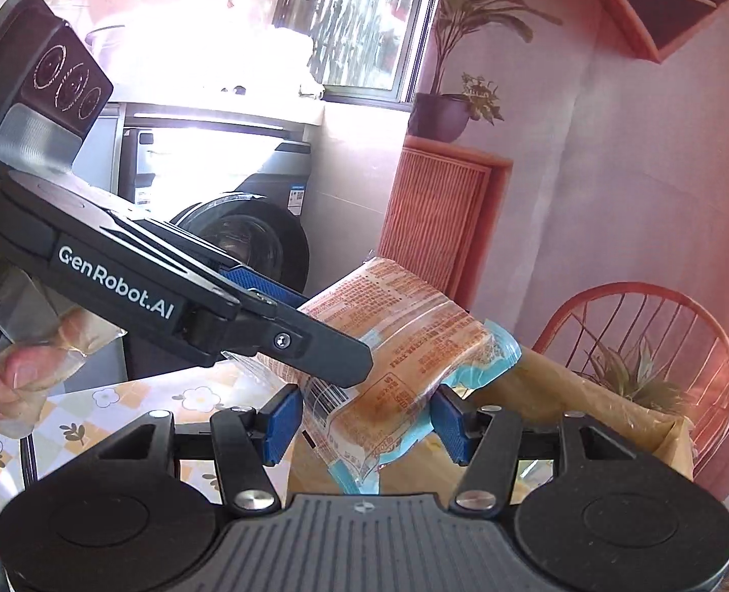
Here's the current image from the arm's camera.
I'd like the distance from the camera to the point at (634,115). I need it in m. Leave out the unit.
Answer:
0.400
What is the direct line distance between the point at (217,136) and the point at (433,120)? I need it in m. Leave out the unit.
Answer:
0.588
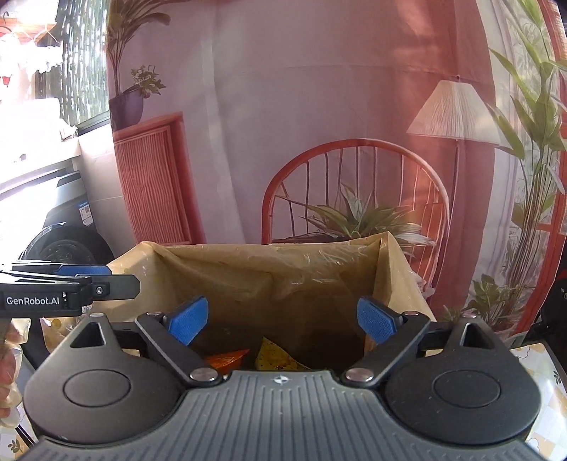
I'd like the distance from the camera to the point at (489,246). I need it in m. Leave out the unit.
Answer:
0.497
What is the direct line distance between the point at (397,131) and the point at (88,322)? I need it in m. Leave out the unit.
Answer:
0.505
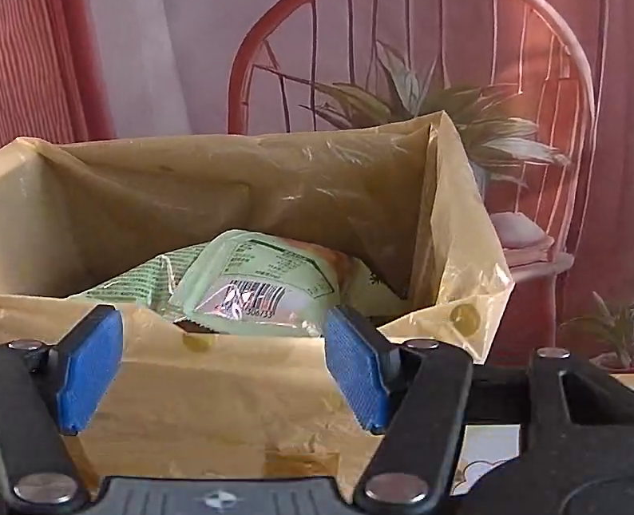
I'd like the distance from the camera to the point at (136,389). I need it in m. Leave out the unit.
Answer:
0.208
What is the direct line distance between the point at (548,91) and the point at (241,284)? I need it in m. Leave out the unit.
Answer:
0.445
